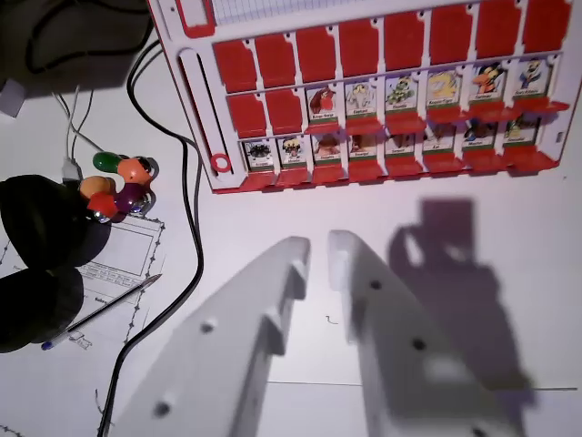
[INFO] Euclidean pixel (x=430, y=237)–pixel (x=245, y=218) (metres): 0.170
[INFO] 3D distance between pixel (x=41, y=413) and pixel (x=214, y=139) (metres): 0.324
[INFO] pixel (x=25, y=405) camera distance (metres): 0.313
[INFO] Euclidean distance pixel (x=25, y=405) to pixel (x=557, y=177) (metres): 0.548
